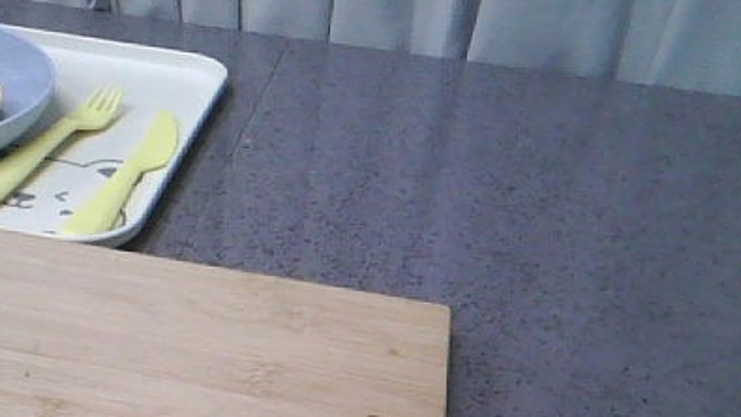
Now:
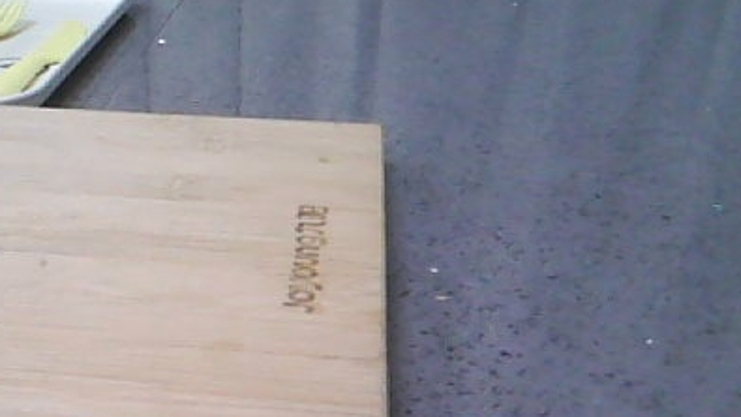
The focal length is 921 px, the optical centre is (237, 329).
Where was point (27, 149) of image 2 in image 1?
[126, 314]
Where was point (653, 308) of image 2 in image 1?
out of view
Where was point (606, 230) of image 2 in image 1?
out of view
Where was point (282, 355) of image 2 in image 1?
out of view
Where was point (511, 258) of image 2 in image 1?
out of view
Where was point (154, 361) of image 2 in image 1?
out of view
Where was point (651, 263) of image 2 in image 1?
out of view
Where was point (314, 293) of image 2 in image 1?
out of view
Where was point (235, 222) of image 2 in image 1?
out of view
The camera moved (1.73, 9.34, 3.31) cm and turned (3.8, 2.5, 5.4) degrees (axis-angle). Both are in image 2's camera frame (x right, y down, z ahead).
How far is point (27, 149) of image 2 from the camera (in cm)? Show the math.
Match in image 1: (126, 314)
Lens distortion: small
With the camera's turn undone = (126, 314) rotated by (-3.8, -2.5, -5.4) degrees = (87, 388)
Disparity in y = 388 - 149 = 239 px
Pixels from centre = 388 - 329 = 59 px
Depth = (focal length · move down - pixels from centre · move ahead) / disparity = (921 · 9.34 - 59 · 3.31) / 239 = (8602.14 - 195.29) / 239 = 8406.85 / 239 = 35.2 cm
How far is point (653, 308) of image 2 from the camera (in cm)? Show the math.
Match in image 1: out of view, so can't triangulate
Depth by eye ≈ 29.1 cm
